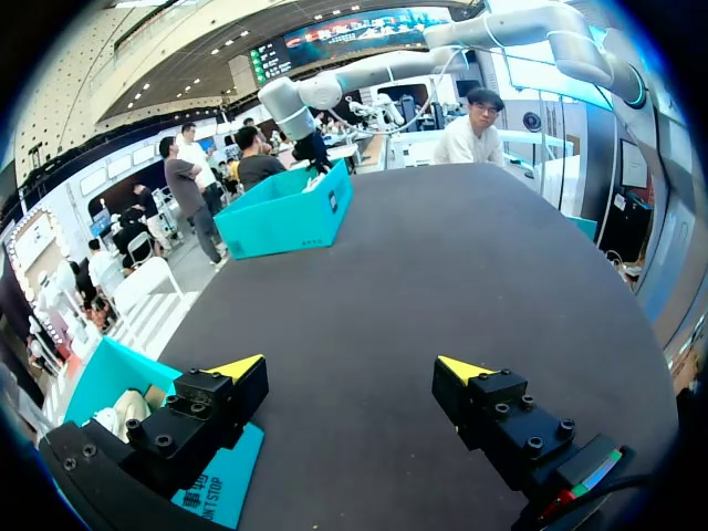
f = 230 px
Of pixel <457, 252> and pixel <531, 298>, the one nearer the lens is pixel <531, 298>.
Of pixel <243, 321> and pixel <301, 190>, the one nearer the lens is pixel <243, 321>.
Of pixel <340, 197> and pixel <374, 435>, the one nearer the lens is pixel <374, 435>.
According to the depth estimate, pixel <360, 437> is 204 millimetres from the camera.
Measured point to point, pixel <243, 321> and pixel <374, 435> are 307 millimetres apart.
